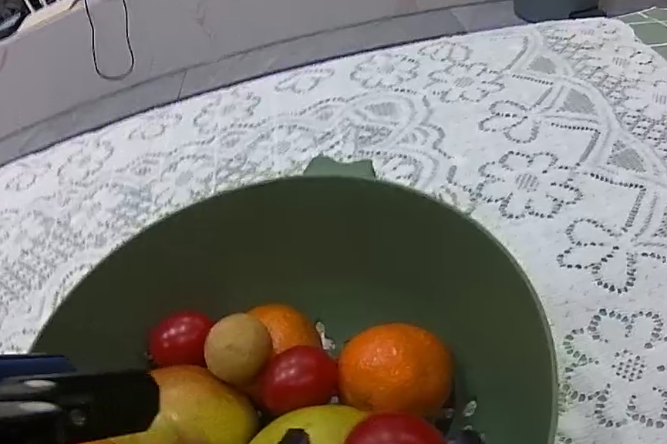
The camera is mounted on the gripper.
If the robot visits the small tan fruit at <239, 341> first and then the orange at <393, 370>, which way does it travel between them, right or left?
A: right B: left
A: right
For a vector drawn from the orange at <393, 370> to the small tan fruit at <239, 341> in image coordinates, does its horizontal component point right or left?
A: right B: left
B: left
